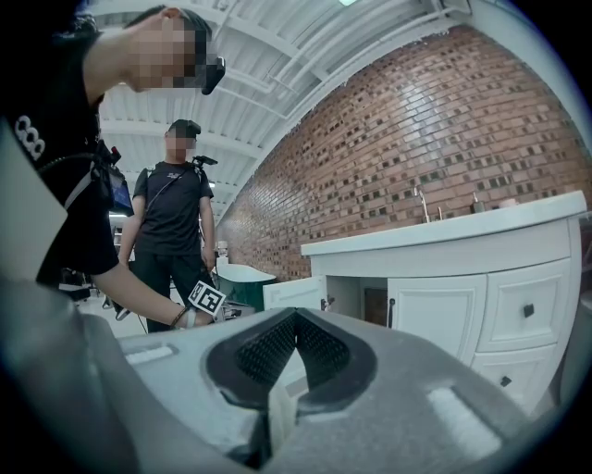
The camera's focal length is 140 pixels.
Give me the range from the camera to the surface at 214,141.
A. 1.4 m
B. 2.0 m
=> B.
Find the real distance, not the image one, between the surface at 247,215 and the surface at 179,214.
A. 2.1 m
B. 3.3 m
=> A.
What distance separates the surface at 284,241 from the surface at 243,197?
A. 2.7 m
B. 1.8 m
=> B.
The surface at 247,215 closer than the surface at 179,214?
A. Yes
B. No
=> B.
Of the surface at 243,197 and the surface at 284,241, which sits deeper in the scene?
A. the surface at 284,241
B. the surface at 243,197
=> B.
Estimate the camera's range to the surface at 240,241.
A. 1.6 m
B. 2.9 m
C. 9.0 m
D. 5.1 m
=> B.
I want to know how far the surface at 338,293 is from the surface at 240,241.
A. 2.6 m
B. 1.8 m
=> A.
